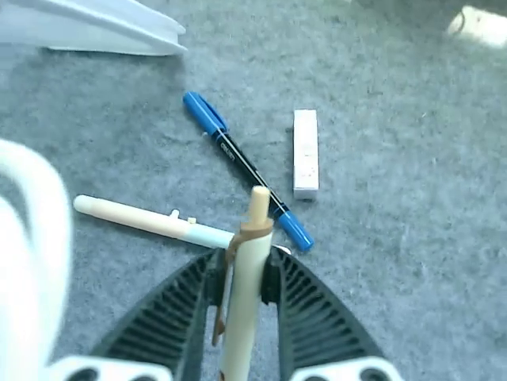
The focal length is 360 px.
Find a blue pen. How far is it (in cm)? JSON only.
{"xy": [203, 111], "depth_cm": 24.8}
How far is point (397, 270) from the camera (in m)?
0.211
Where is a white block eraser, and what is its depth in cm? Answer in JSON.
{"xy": [305, 118], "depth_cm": 23.8}
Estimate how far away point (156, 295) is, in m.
0.097
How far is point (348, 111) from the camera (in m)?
0.256
